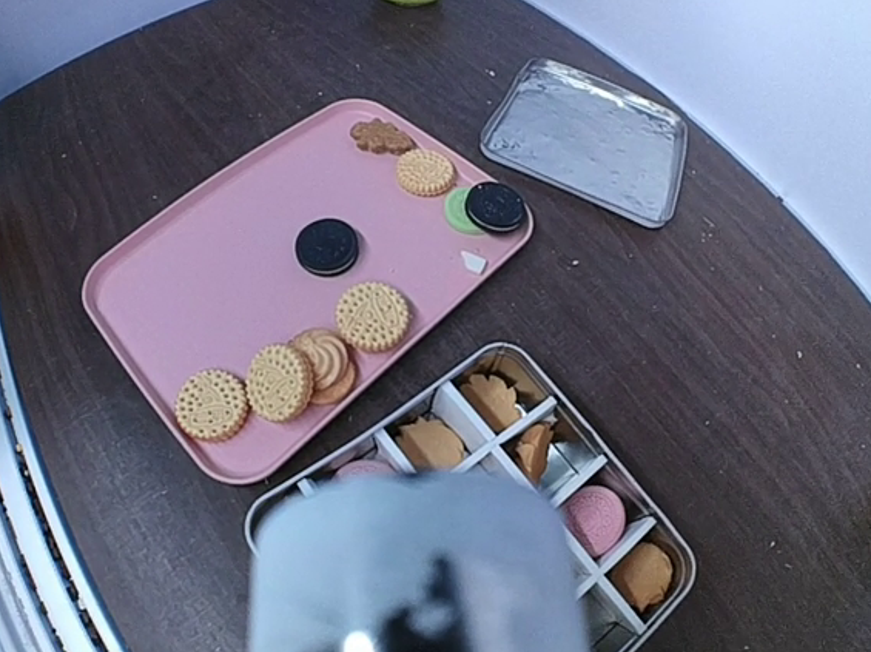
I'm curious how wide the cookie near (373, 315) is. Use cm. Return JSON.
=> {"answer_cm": 5.0}
